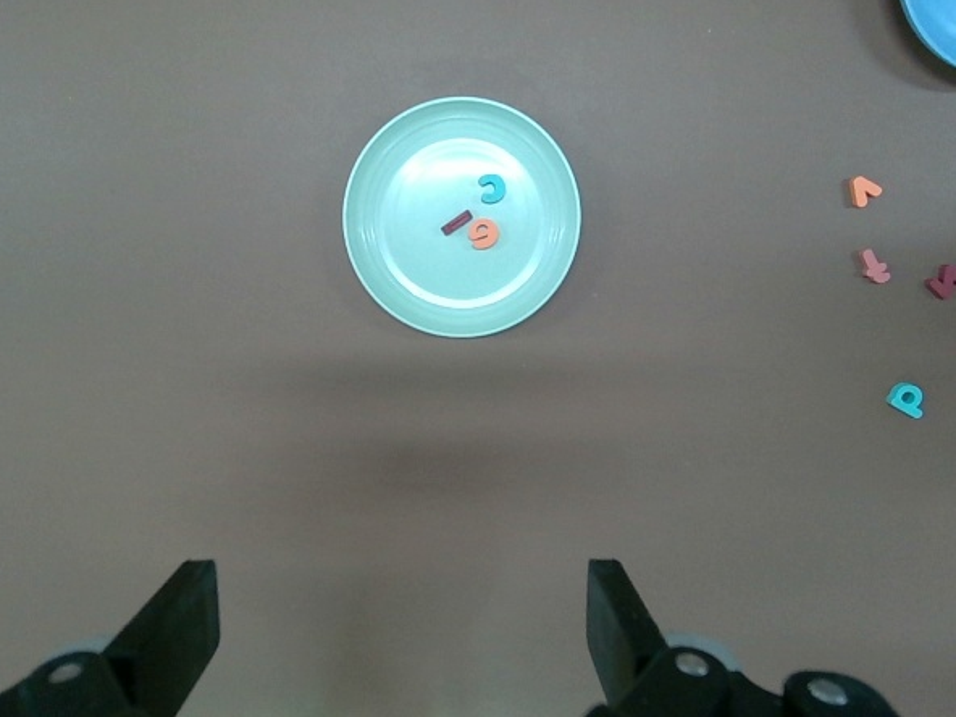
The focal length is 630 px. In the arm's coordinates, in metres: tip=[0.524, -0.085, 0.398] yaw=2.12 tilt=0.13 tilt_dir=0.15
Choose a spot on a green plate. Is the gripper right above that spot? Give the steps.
Green plate: pixel (448, 288)
Spot straight below the gripper: (454, 316)
Offset right in the image ≈ -0.004 m
Offset up in the image ≈ 0.024 m
Image right, in the arm's axes = (cos(yaw), sin(yaw)) = (cos(2.12), sin(2.12)) = (-0.522, 0.853)
Image up, in the arm's axes = (-sin(yaw), cos(yaw)) = (-0.853, -0.522)
Move = offset right * image right + offset up * image up = -0.004 * (-0.522, 0.853) + 0.024 * (-0.853, -0.522) = (-0.018, -0.016) m
Goal = tip + move = (0.524, -0.085) + (-0.018, -0.016) = (0.506, -0.101) m
Length of the move = sqrt((-0.018)^2 + (-0.016)^2) = 0.024 m
Lined up (within 0.02 m)? 0.024 >= 0.02, so no
